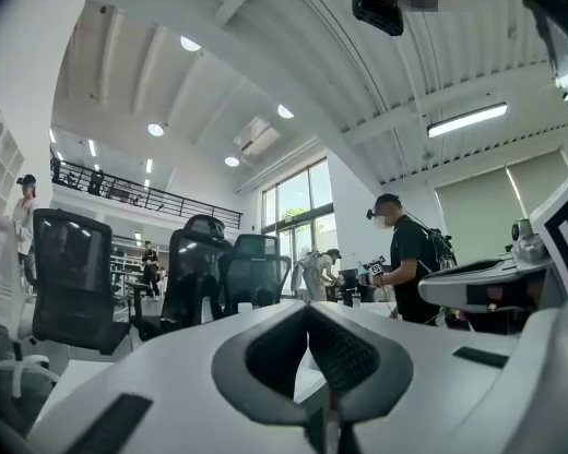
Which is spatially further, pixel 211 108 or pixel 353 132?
pixel 211 108

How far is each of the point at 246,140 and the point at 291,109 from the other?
3538mm

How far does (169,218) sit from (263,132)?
3.790m

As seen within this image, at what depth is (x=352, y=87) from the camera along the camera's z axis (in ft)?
4.282

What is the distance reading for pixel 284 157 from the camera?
184.50 inches

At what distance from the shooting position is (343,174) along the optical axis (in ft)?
12.353

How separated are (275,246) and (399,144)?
2.400 m

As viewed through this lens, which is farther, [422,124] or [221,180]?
[221,180]

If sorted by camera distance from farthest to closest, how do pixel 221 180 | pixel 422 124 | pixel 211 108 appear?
pixel 221 180 > pixel 211 108 > pixel 422 124

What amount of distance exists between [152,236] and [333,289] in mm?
5084

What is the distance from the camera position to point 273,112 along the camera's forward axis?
4.067m

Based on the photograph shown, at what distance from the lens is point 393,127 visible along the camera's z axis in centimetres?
150.1

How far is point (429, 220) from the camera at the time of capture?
2439 millimetres

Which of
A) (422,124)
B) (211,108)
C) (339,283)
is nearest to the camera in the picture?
(422,124)

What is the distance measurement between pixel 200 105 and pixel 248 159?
230.6 cm

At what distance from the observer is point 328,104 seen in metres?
1.541

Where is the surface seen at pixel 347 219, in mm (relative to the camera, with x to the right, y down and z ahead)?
(1454, -156, 3582)

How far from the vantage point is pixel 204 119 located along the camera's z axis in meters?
4.314

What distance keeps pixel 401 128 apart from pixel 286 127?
3.559 m

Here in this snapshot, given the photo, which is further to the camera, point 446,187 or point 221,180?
point 221,180

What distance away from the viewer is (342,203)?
371.9cm

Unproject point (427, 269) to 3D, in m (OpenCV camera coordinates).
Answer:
(0.863, 0.271, 0.777)

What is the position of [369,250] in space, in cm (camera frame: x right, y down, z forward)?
(177.8, 50.9, 315.9)
